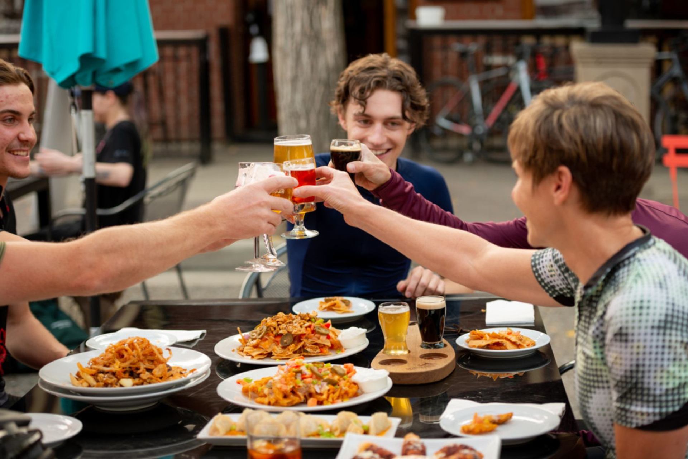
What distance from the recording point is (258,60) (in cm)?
1272

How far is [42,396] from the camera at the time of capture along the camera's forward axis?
2.30 meters

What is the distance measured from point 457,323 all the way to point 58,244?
1398mm

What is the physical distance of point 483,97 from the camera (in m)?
11.5

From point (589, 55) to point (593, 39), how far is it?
0.24 metres

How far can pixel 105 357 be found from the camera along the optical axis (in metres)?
2.25

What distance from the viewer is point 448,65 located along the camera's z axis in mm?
12555

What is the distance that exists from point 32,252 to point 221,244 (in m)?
0.74

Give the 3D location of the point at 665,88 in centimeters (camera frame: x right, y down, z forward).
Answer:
(457, -201, 1204)

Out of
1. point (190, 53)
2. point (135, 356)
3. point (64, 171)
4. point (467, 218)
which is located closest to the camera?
point (135, 356)

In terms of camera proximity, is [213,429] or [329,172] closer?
[213,429]

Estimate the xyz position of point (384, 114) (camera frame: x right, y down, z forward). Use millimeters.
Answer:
(173, -492, 3613)

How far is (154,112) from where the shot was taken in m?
12.7

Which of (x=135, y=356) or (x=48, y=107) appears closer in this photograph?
(x=135, y=356)

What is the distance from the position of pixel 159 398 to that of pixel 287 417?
0.53m

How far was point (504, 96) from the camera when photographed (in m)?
11.1

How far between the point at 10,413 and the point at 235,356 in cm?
93

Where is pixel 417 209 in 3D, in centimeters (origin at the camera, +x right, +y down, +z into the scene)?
(27, -7, 306)

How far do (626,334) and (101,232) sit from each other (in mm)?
1248

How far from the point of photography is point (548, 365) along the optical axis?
2467 mm

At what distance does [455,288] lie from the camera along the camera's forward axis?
3373mm

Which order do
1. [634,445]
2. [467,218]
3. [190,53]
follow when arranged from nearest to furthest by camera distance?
[634,445] → [467,218] → [190,53]

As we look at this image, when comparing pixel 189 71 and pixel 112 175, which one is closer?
pixel 112 175
